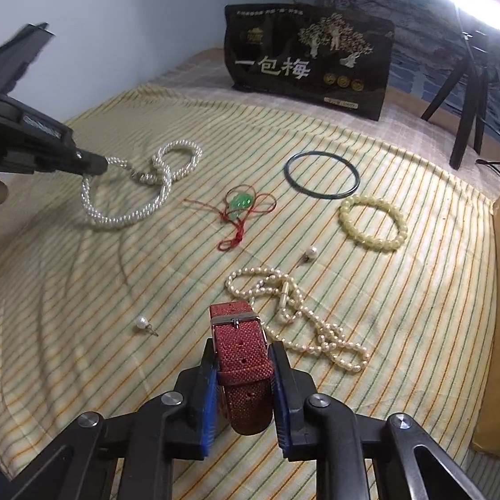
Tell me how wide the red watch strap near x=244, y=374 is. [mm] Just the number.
21
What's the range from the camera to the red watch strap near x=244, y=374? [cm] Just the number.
9.8
